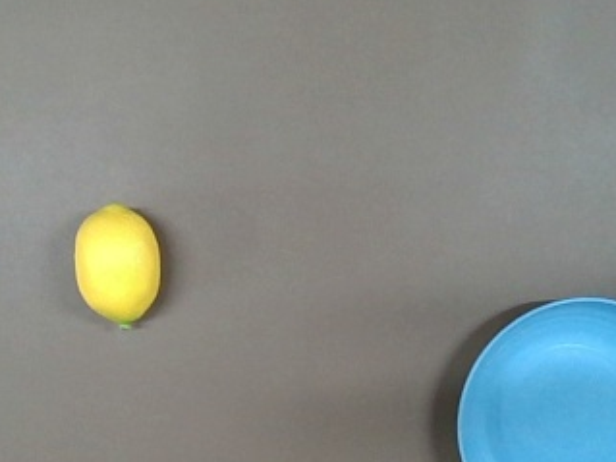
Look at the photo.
- For a close-range photo scan at the same distance, which of the blue plate @ (584, 414) or the lemon @ (116, 240) would take fewer shots to cover completely?
= the lemon
- If someone wrote a plus sign in front of their answer for the length of the lemon @ (116, 240) minus the length of the blue plate @ (584, 414), did they err?
= yes
- If you pull the blue plate @ (584, 414) toward the centre of the photo, on which side of it are you, right or left?
= left
